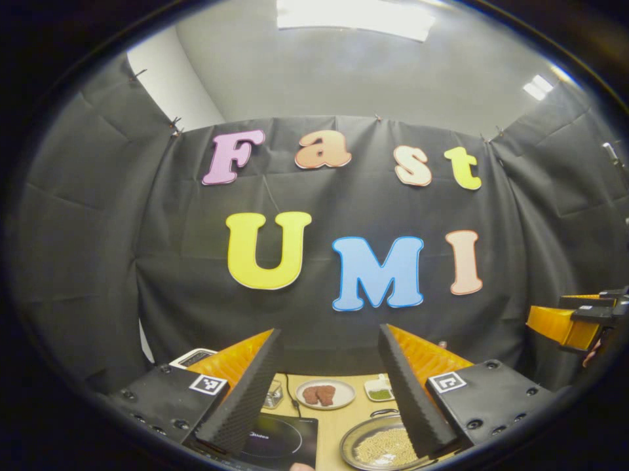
Query: what is distance of pixel <394, 173> to the camera
Round it.
Result: 86 centimetres
Query: Which has the larger distance to the camera, pixel <299, 109> or pixel <324, 150>?
Result: pixel <299, 109>
Query: Who's farther from the camera here, pixel <389, 316> or pixel <460, 122>?
Result: pixel <460, 122>
